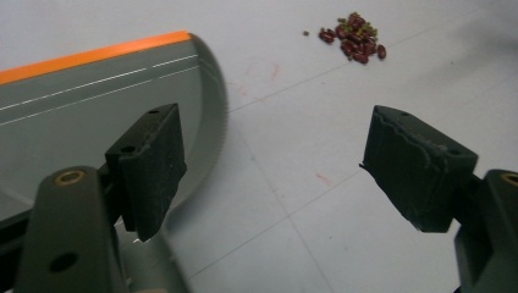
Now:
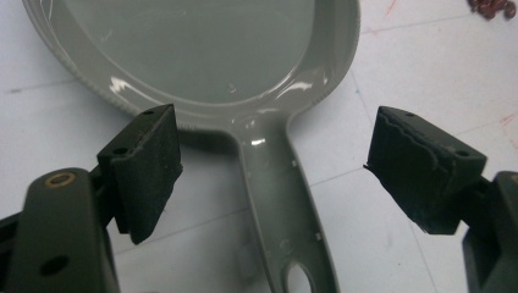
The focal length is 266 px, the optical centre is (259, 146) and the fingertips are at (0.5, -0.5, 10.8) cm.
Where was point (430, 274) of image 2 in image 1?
out of view
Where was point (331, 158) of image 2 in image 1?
[235, 228]
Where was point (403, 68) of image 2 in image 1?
[294, 126]
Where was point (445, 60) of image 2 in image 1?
[332, 109]
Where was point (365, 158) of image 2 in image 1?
[268, 220]
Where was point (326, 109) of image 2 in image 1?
[223, 183]
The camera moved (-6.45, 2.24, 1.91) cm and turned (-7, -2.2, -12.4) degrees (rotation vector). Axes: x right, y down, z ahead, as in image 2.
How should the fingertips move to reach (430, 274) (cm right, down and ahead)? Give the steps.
Same point in image 1: out of view, so can't triangulate
Estimated depth ~ 16.4 cm
Right of the camera ~ 10.7 cm
Down from the camera ~ 8.0 cm
From the fingertips = (right, down, depth) - fingertips = (10.7, 8.0, 16.4) - (0.5, -0.5, 10.8) = (10.2, 8.5, 5.6) cm
Is that point where the fingertips would close? no
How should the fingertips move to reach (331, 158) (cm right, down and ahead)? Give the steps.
Same point in image 1: (235, 228)
Lens distortion: small
Without the rotation = (235, 228) rotated by (7, 2.2, 12.4) degrees = (233, 188)
Parallax in x = 233 - 331 = -98 px
Pixels from centre = 233 - 259 = -26 px
Depth = (focal length * move right - pixels from centre * move ahead) / parallax = (266 * (-6.45) - (-26) * 1.91) / (-98) = (-1715.7 - (-49.66)) / (-98) = -1666.04 / (-98) = 17.0 cm
Right of the camera = (x - centre x) * depth / focal length = (331 - 259) * 17.0 / 266 = 4.6 cm
Down from the camera = (y - centre y) * depth / focal length = (158 - 146) * 17.0 / 266 = 0.8 cm
From the fingertips = (right, down, depth) - fingertips = (4.6, 0.8, 17.0) - (0.5, -0.5, 10.8) = (4.1, 1.3, 6.2) cm
Is that point where the fingertips would close? no
